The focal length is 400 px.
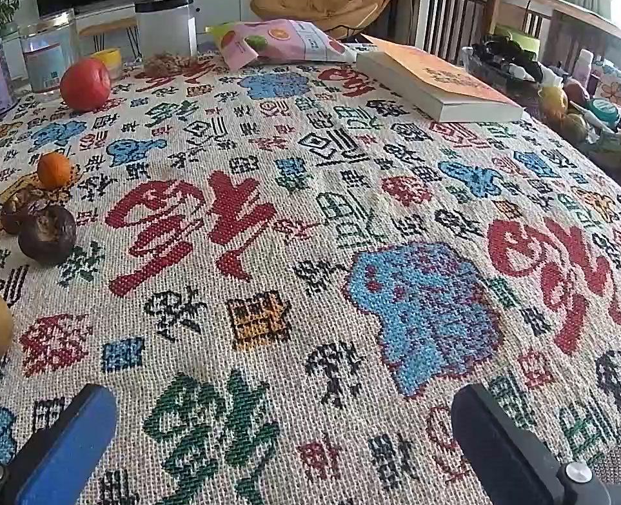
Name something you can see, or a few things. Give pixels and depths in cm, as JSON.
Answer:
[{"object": "book", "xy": [443, 86], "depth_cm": 41.0}, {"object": "snack bag", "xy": [282, 40], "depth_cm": 50.1}]

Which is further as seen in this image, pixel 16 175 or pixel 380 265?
pixel 16 175

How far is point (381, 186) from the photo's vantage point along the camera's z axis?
12.00 inches

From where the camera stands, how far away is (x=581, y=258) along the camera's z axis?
10.13 inches

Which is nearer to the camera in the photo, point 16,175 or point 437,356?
point 437,356

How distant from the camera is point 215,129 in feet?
1.202

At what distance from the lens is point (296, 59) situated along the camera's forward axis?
520 millimetres

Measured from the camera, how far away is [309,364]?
187 mm

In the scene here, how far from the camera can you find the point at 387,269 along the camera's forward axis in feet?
0.781

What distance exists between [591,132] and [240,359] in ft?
2.201

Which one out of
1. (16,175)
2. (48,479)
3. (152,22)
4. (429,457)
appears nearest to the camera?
(48,479)

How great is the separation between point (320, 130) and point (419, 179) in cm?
11.3

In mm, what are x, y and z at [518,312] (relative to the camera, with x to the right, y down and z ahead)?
(127, 35, 216)

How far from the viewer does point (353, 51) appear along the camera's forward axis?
0.558 metres

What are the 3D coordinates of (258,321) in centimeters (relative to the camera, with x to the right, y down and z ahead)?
(-2.7, 3.6, 20.6)

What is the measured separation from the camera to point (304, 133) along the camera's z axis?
36.2 centimetres

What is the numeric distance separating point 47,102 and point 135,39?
7.475 ft

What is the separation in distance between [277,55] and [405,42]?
6.863 ft
